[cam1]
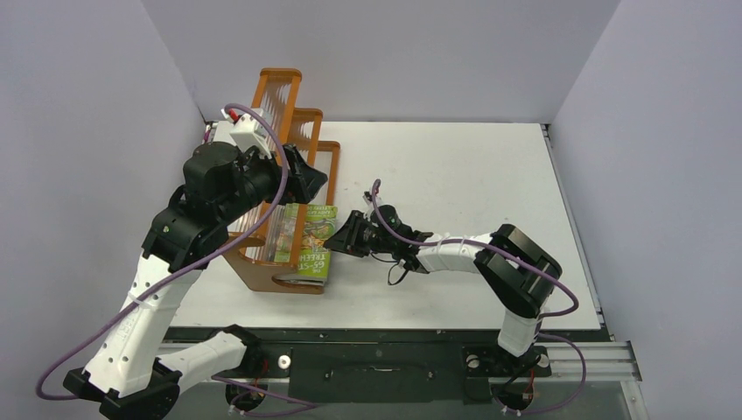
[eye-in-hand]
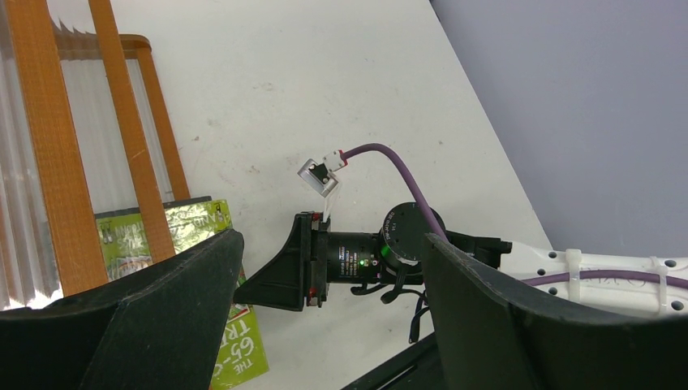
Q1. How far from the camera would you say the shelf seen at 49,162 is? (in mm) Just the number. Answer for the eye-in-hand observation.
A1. 189

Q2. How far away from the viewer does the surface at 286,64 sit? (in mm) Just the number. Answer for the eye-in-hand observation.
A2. 641

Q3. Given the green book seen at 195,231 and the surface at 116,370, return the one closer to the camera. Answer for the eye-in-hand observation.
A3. surface at 116,370

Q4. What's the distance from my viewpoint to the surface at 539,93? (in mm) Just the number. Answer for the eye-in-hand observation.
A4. 769

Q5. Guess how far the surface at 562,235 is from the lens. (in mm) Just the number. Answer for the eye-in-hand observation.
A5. 808

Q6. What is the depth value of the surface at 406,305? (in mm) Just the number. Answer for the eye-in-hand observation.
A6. 587

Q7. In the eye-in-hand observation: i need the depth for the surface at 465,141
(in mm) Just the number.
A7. 774

